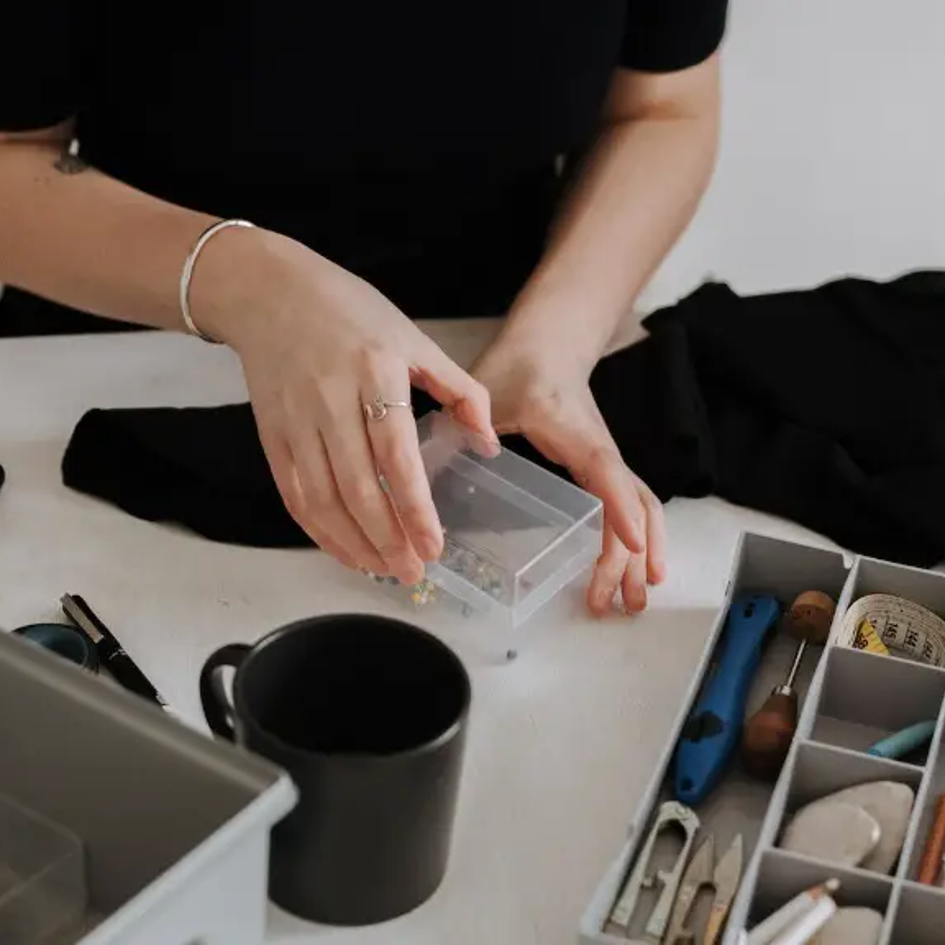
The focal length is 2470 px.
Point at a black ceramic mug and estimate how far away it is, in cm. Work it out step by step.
Position in the image: (351, 758)
Edge pixels: (322, 617), (386, 921)
Span in the image = sqrt((386 - 322)**2 + (921 - 617)**2) = 311 px
True span ~ 10.9 cm
Distance from the camera = focal length * true span / span in the image = 2470 * 10.9 / 311 = 86.6 cm
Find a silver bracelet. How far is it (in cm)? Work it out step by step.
Position in the image: (192, 269)
Edge pixels: (186, 330), (219, 220)
Span in the image = sqrt((219 - 186)**2 + (330 - 220)**2) = 115 px
True span ~ 5.0 cm
Distance from the camera = focal length * true span / span in the image = 2470 * 5.0 / 115 = 107.4 cm
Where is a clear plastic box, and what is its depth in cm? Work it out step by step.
Position in the image: (501, 527)
Edge pixels: (432, 412), (547, 601)
Span in the image = sqrt((547 - 432)**2 + (601 - 412)**2) = 221 px
True span ~ 9.1 cm
Distance from the camera = focal length * true span / span in the image = 2470 * 9.1 / 221 = 101.7 cm
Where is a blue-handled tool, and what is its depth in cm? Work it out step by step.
Position in the image: (722, 699)
Edge pixels: (686, 804), (760, 594)
Span in the image = sqrt((760 - 686)**2 + (804 - 594)**2) = 223 px
True span ~ 8.6 cm
Distance from the camera = focal length * true span / span in the image = 2470 * 8.6 / 223 = 95.3 cm
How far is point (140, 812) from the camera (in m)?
0.829
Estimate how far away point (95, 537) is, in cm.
105.4
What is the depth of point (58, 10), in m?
1.107
